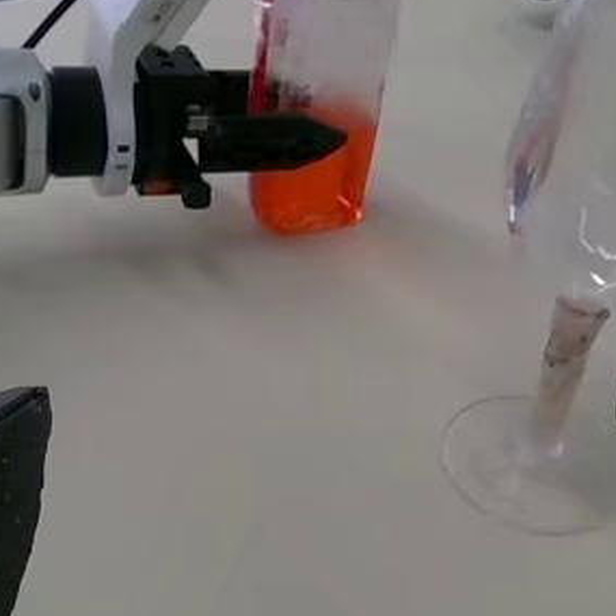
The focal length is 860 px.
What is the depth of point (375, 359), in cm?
36.2
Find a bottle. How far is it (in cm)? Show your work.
Pixel: (327, 42)
Edges: (260, 46), (387, 59)
Apparent span = sqrt((387 - 260)**2 + (59 - 46)**2) = 128 px
Actual span ~ 5.9 cm
Depth = focal length * actual span / apparent span = 860 * 5.9 / 128 = 39.6 cm
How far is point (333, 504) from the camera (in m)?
0.302
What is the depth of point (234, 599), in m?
0.271
